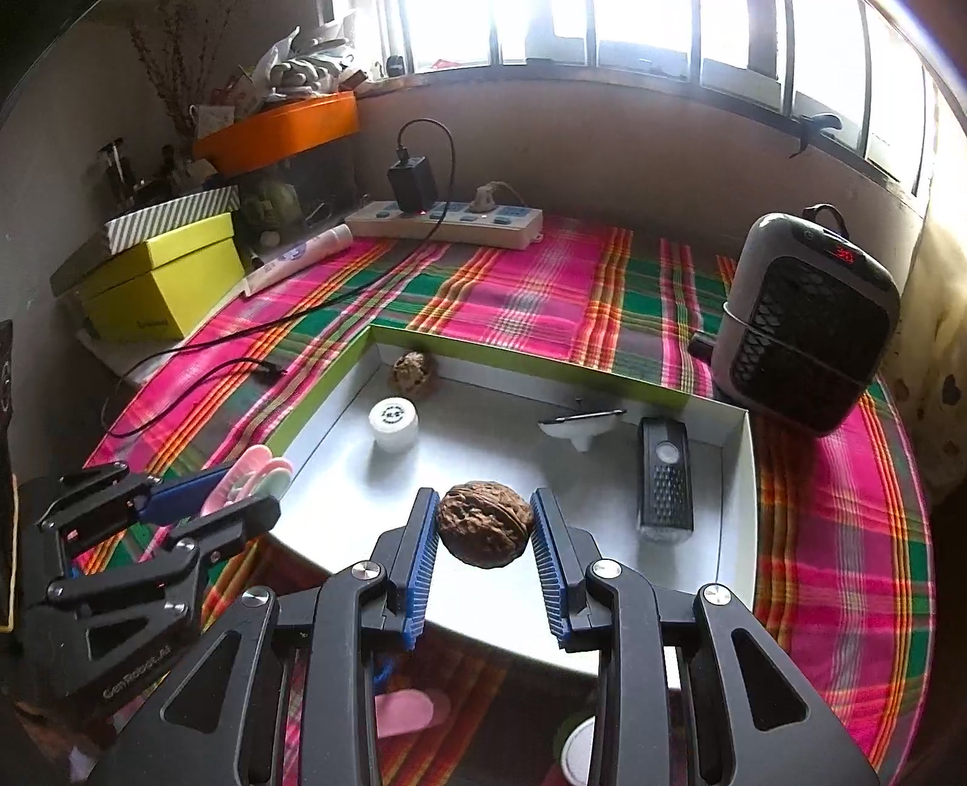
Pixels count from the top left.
Q: For grasp planning: is the width of the white jar less than 5 cm? Write 1 for yes and 0 for no.
A: 1
Q: Does the brown walnut have to move farther from or closer to the camera to get to the white jar?
A: Farther.
Q: To get to the shallow cardboard tray near column 741, row 484, must the brown walnut move right or left in the picture?
A: Right.
Q: If someone dragged the black remote to the brown walnut, would that drag bring the object closer to the camera or farther from it?
A: Closer.
Q: Which way across the photo must the black remote be dragged so that it reaches the brown walnut? Answer right or left.
A: Left.
Q: The shallow cardboard tray near column 741, row 484 is staying where it is; to get the brown walnut there, must it go farther from the camera or closer to it?
A: Farther.
Q: Tell me whether the white jar is left or right of the shallow cardboard tray near column 741, row 484 in the image.
A: Left.
